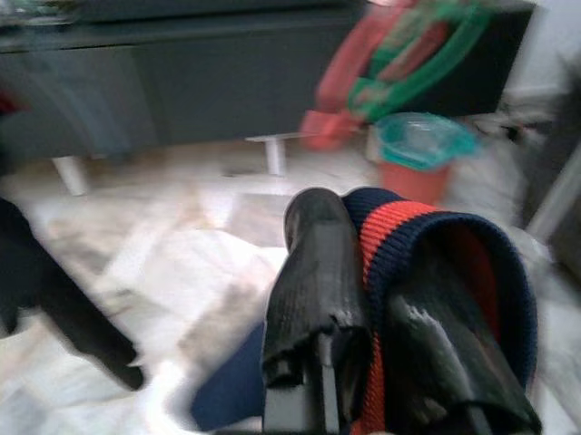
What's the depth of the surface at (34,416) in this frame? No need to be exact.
About 810 millimeters.
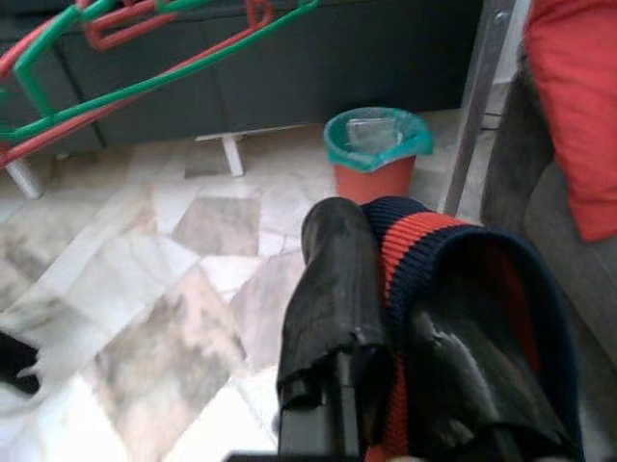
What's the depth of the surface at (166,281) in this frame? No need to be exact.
About 1061 millimeters.
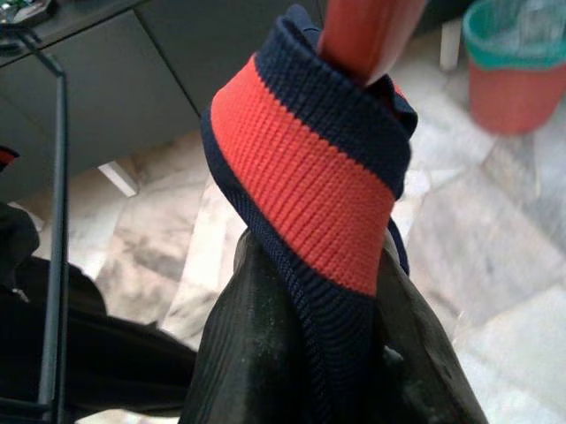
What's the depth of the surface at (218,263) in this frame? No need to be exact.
About 965 millimeters.
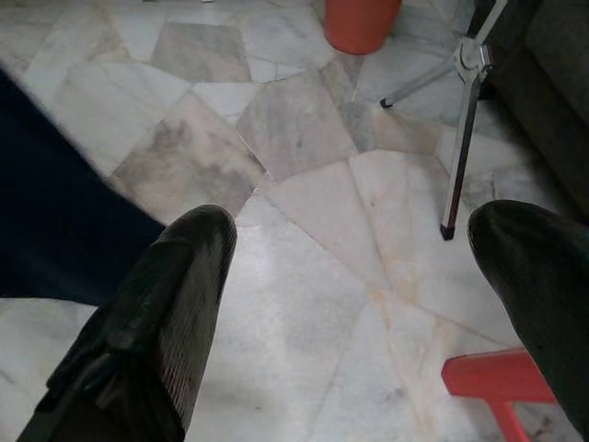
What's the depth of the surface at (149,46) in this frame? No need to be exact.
About 1069 millimeters.
